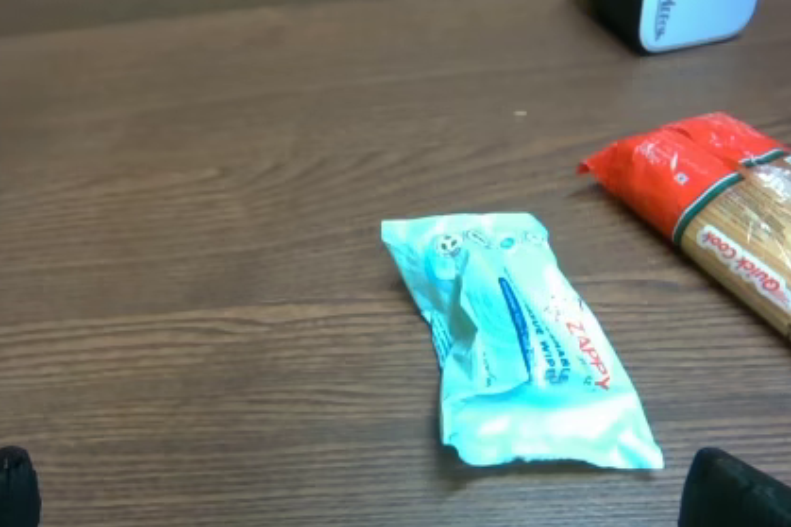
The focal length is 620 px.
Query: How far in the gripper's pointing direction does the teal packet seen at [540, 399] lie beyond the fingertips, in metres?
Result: 0.117 metres
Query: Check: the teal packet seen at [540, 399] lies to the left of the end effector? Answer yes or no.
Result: No
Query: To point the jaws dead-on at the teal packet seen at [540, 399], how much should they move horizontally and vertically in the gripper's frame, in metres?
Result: Right 0.074 metres, then down 0.076 metres
